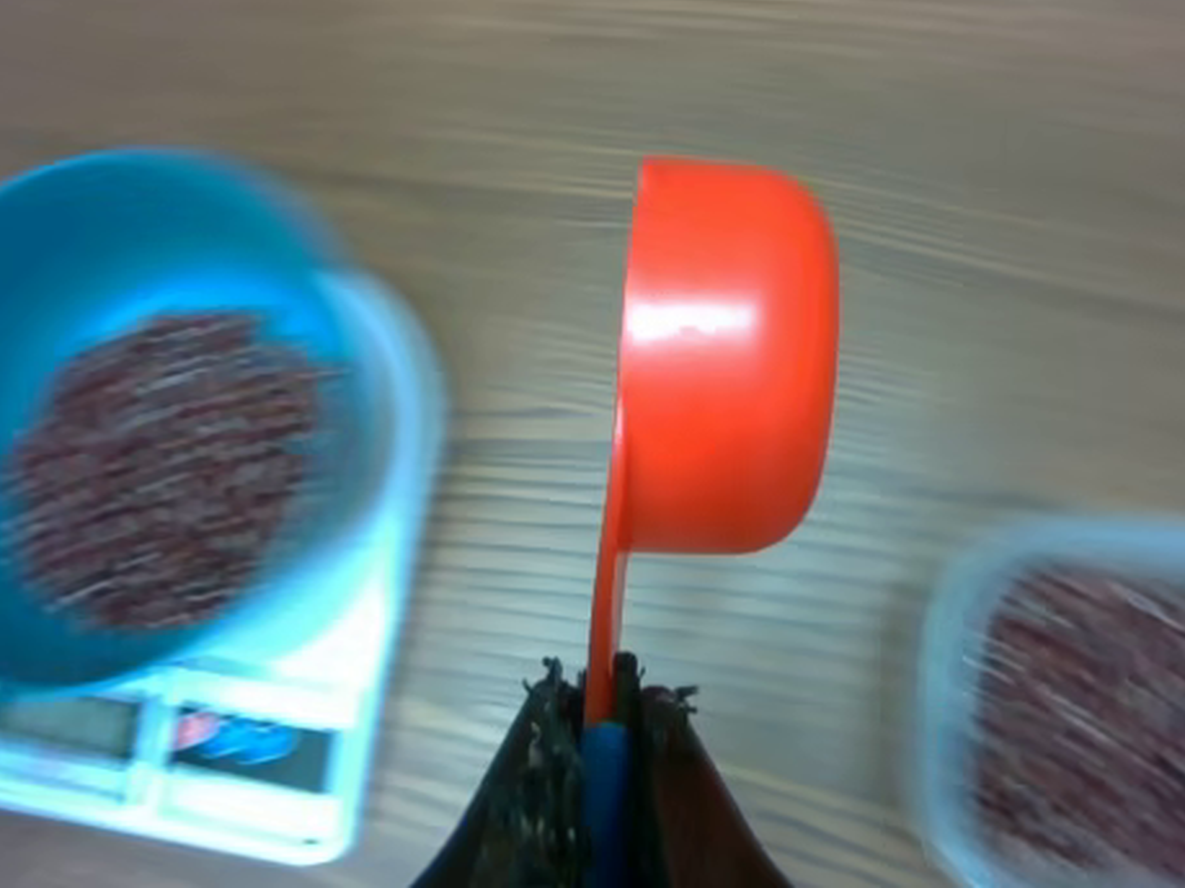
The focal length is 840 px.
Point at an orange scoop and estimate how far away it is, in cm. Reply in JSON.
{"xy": [693, 354], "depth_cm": 10.9}
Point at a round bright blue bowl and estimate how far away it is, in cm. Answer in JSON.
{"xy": [120, 238], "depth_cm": 29.3}
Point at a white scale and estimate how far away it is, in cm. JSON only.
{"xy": [210, 757], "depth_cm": 29.9}
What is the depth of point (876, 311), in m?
0.343
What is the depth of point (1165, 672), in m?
0.267
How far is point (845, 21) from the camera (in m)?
0.381
